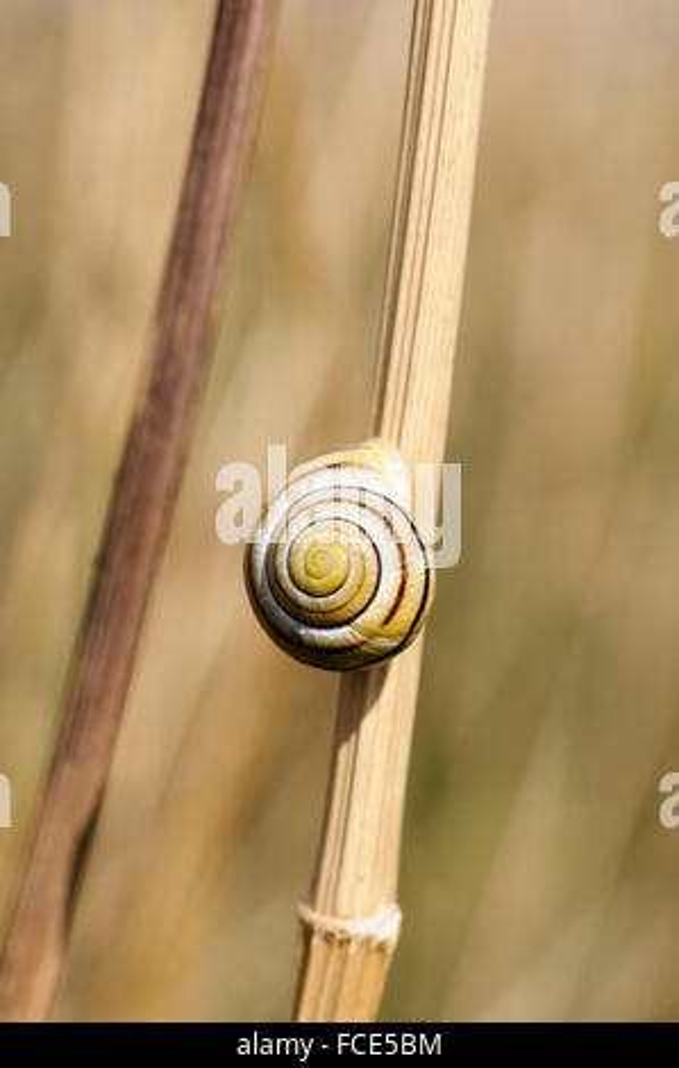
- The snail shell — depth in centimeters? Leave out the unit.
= 15
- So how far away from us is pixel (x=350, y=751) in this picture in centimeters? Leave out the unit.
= 14
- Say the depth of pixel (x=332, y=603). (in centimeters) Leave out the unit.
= 15
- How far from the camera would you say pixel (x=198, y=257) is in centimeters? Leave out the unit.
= 13
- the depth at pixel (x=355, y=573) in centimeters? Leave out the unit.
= 15
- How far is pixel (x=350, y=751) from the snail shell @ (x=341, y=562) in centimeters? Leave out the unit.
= 2
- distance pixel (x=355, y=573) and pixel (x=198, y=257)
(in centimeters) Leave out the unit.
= 3
